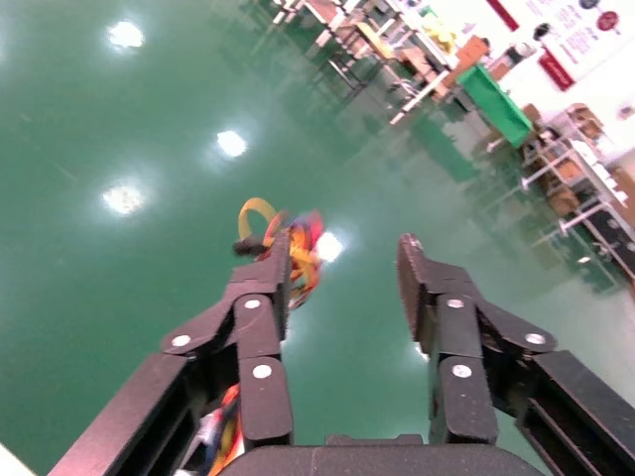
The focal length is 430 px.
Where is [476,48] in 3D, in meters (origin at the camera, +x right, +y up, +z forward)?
(1.408, 1.681, 3.832)

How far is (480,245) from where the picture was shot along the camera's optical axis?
9.826ft

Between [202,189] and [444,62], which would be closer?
[202,189]

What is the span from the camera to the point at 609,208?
414.1cm

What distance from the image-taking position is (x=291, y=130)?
2.315 m

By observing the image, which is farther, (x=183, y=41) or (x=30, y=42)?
(x=183, y=41)

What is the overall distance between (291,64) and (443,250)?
1.510 m

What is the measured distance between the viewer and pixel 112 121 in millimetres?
1569

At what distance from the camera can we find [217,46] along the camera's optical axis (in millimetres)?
2335

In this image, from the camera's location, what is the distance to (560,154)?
431.5 cm

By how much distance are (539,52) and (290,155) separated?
380.3 cm

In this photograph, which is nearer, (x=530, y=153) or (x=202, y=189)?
(x=202, y=189)

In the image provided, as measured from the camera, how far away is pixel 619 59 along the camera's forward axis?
4.477 m

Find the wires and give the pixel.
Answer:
[299, 248]

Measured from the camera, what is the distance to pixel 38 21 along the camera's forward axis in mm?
1613

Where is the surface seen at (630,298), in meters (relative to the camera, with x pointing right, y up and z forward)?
(3.160, -0.617, 4.340)

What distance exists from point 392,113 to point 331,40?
2.405 ft

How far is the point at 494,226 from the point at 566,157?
4.735 feet
